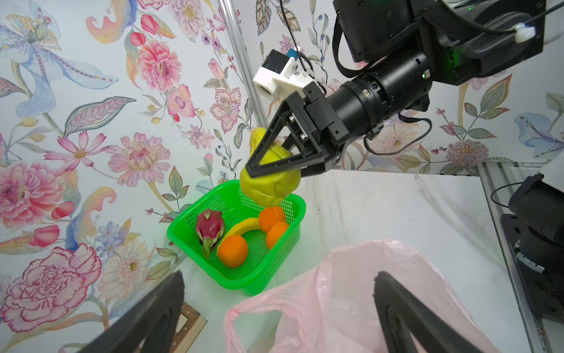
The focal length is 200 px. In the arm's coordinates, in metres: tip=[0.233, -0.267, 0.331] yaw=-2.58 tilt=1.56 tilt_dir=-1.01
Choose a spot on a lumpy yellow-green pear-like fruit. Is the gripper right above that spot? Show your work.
Lumpy yellow-green pear-like fruit: pixel (270, 183)
Where the gripper would land: below the picture
Error right in the picture ≈ -0.012 m
Error up in the picture ≈ 0.118 m
Picture right, in the arm's axes = (cos(yaw), sin(yaw)) = (cos(-2.58), sin(-2.58)) = (-0.846, -0.533)
Picture up, in the arm's axes = (-sin(yaw), cos(yaw)) = (0.533, -0.846)
Move = error right × picture right + error up × picture up = -0.012 × (-0.846, -0.533) + 0.118 × (0.533, -0.846) = (0.073, -0.093) m
Goal = tip + move = (0.233, -0.267) + (0.073, -0.093) = (0.306, -0.360) m
Distance to move = √(0.073² + (-0.093)²) = 0.118 m
Lined up (within 0.02 m)? 0.118 ≥ 0.02, so no
